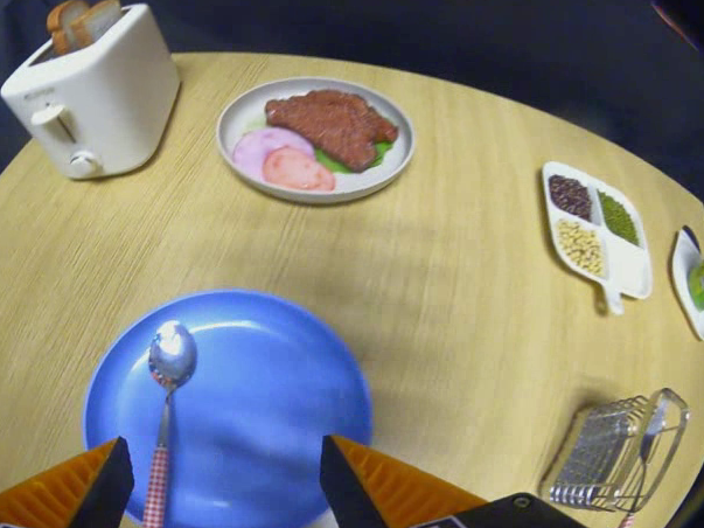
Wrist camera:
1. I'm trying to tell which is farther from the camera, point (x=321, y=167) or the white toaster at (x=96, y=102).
Point (x=321, y=167).
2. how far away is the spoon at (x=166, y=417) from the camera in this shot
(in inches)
About 9.3 inches.
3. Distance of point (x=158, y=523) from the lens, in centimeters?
About 16.7 centimeters.
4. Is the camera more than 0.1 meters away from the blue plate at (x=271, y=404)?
Yes.
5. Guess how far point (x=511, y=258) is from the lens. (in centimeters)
About 35.5 centimeters.
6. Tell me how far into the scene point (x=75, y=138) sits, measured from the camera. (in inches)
About 11.3 inches.
